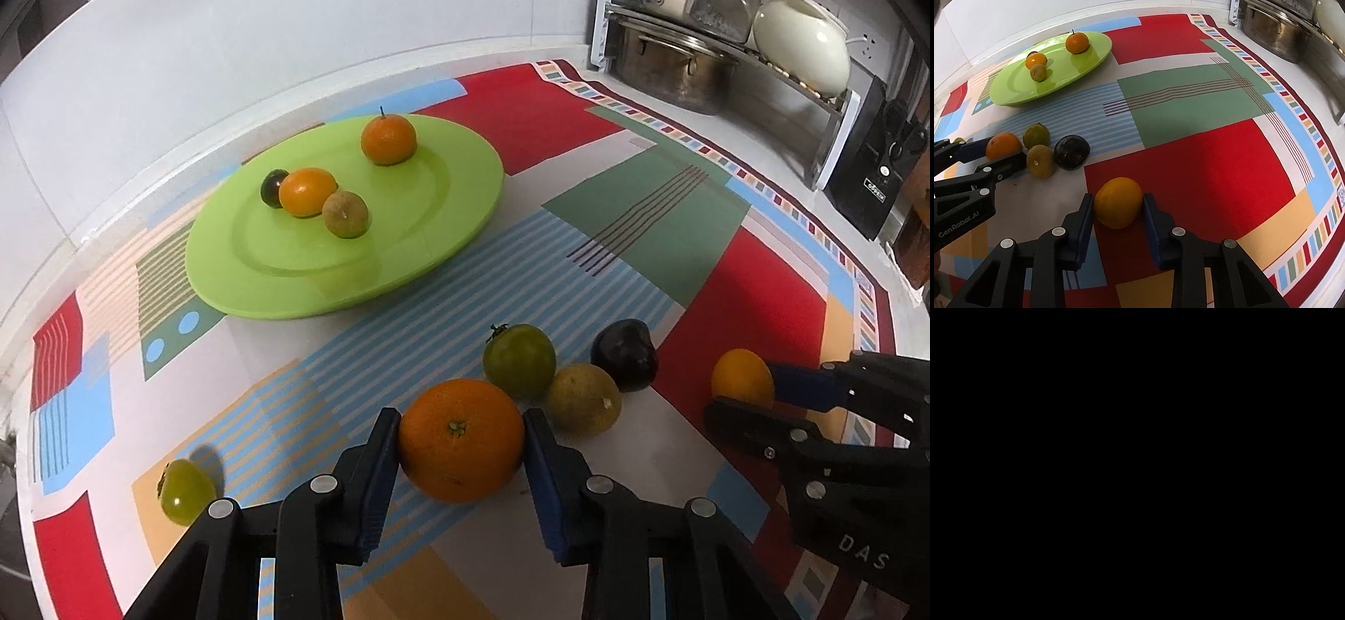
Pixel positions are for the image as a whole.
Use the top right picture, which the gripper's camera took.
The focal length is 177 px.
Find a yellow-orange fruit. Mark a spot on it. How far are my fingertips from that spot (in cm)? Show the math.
Where the fingertips would meet: at (1119, 199), depth ~ 12.9 cm
Yellow-orange fruit: at (1118, 202), depth ~ 9.8 cm
Forward = object depth - fingertip depth = 9.8 - 12.9 = -3.1 cm
Right of the fingertips ~ -0.1 cm
Down from the fingertips ~ -0.7 cm
Total distance = sqrt(forward**2 + right**2 + down**2) = sqrt((-3.1)**2 + (-0.1)**2 + (-0.7)**2) = 3.2 cm
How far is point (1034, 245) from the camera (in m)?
0.066
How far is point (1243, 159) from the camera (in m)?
0.131
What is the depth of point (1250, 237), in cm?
9.5
